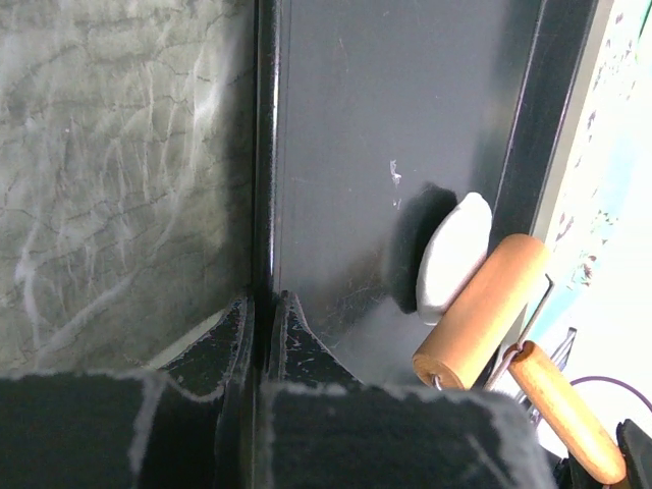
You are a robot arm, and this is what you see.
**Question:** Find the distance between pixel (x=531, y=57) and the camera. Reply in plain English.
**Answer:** It's 28.3cm away.

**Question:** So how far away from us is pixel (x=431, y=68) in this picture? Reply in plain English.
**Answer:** Approximately 20.3cm.

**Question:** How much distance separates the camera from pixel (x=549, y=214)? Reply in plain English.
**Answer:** It's roughly 36.7cm from the lens.

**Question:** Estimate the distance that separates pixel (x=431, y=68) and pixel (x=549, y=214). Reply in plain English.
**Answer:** My estimate is 21.7cm.

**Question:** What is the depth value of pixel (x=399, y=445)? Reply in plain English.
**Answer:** About 3.1cm from the camera.

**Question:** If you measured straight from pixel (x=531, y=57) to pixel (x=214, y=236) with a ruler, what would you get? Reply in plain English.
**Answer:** About 24.6cm apart.

